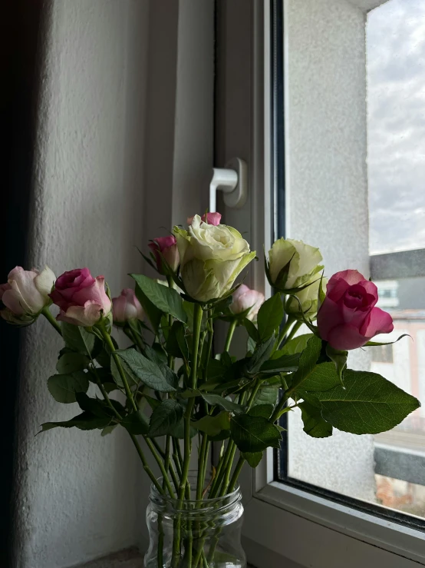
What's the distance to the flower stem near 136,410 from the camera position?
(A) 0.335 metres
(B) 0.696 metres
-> B
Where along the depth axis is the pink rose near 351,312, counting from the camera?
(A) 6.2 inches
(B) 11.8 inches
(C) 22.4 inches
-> C
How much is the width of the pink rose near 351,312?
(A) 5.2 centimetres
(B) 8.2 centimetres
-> A
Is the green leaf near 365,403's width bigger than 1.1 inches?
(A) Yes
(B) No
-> A
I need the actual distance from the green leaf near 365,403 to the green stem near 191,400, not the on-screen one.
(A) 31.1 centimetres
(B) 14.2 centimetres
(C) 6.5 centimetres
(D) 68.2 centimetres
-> B
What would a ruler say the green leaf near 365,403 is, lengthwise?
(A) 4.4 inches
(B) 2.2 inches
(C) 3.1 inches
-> C
